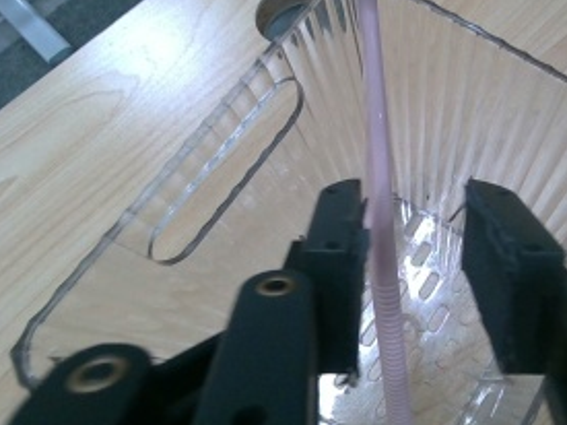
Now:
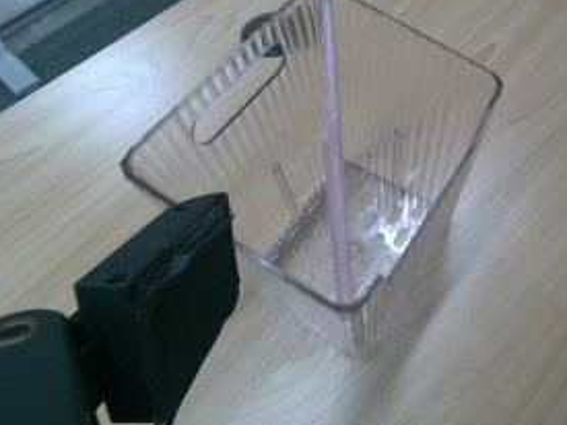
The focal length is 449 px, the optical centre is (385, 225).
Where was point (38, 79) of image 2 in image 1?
[67, 45]
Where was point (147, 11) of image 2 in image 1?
out of view
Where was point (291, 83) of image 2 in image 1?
[316, 126]
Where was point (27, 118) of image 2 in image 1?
[3, 137]
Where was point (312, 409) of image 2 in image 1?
out of view
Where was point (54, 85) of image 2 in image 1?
[34, 91]
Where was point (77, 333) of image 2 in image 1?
on the gripper
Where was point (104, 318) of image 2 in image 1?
on the gripper
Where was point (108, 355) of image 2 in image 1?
on the gripper
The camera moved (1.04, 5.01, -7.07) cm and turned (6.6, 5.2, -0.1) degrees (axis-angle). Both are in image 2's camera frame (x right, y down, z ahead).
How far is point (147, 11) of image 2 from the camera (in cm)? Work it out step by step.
Same point in image 1: out of view, so can't triangulate
Depth ≈ 121.9 cm
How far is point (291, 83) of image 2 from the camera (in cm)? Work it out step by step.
Same point in image 1: (316, 126)
Lens distortion: small
Corrected for the turn = (316, 126) rotated by (-6.6, -5.2, 0.1) degrees = (275, 178)
Shift in y = 178 − 83 = 95 px
Pixels from centre = 178 − 225 = -47 px
Depth = (focal length × move down − pixels from centre × move ahead) / shift = (449 × 5.01 − (-47) × (-7.07)) / 95 = (2249.49 − 332.29) / 95 = 1917.2 / 95 = 20.2 cm
